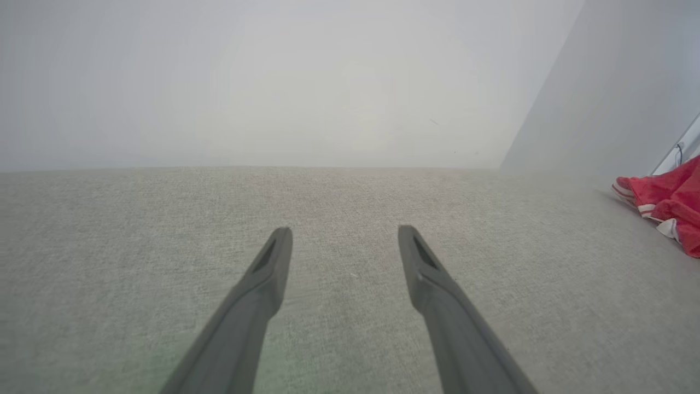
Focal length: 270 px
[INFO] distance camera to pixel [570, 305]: 0.182 metres.
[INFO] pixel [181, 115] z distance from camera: 0.396 metres.
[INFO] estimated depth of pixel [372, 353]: 0.154 metres.
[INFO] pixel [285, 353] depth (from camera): 0.148 metres.
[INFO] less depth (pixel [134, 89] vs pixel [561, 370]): Pixel [561, 370].
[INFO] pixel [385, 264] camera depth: 0.205 metres.
